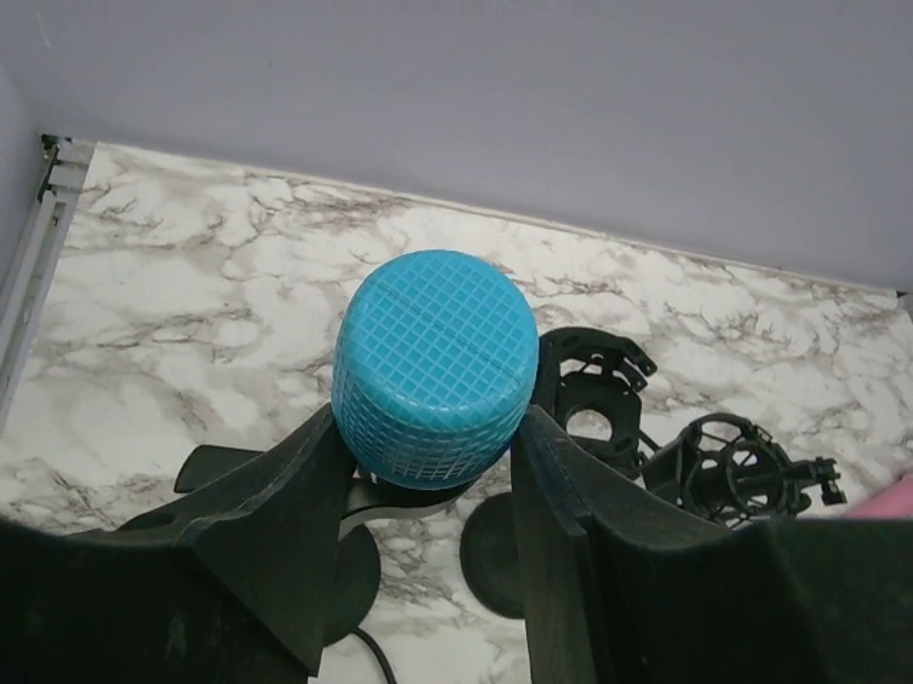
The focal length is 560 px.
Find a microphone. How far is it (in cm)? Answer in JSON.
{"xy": [435, 359], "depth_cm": 10.5}
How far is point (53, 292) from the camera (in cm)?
47.2
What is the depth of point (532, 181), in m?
0.630
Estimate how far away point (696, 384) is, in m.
0.659
